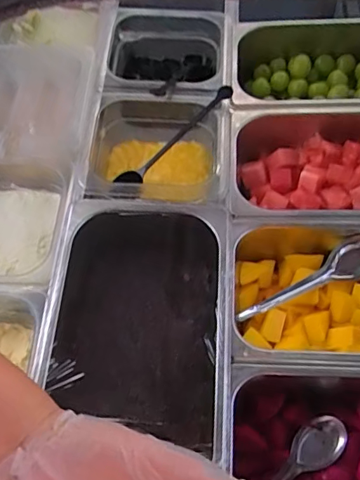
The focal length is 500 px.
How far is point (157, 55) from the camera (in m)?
0.641
